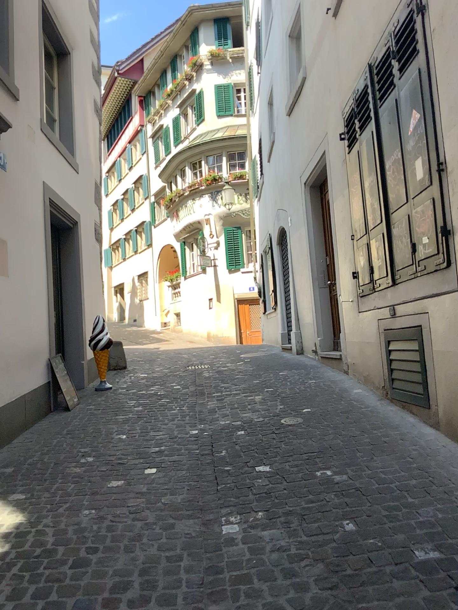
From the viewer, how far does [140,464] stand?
3.56 meters

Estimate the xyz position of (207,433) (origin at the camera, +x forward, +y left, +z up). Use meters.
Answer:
(4.21, 0.19, -1.08)

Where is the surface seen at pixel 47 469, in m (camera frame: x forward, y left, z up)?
(3.55, 1.27, -1.16)

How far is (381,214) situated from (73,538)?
3525 millimetres

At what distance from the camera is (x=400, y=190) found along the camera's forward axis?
13.3 ft

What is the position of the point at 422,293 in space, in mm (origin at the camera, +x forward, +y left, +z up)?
(3760, -1422, 75)

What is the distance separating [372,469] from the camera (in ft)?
10.3

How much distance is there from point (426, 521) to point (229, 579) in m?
1.00

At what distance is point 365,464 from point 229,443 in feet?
3.65

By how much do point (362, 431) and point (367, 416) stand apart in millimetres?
367

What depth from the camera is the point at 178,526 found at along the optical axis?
104 inches

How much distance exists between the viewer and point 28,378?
4801 mm

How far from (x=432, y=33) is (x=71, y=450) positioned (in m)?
3.87

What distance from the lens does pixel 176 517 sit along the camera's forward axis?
2744 millimetres

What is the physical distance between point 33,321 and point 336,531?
361 cm

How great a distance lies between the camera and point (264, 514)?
270cm

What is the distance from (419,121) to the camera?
11.7 feet

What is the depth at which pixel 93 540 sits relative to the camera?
8.25 ft
